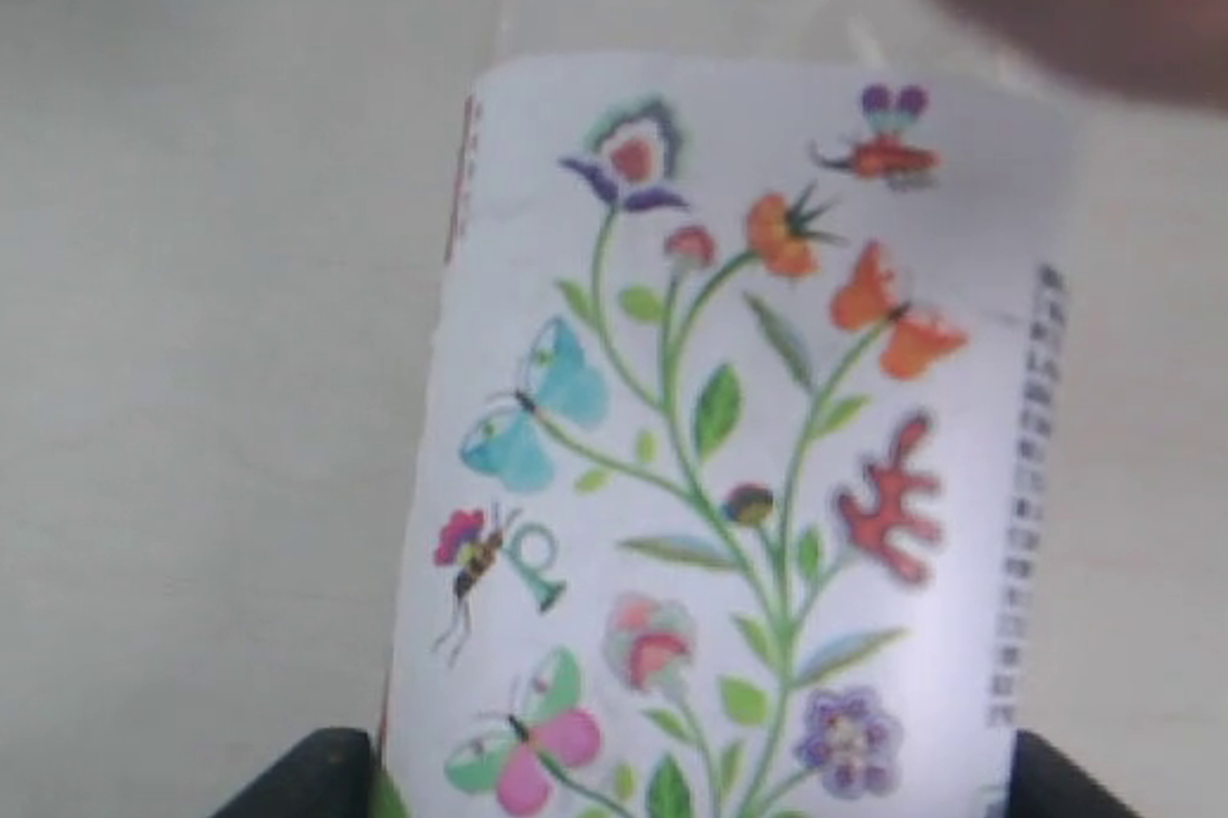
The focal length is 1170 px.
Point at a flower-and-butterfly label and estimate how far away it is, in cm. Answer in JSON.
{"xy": [731, 565], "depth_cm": 9.0}
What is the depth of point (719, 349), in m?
0.09
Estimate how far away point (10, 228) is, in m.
0.17
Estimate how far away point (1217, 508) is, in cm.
15.1
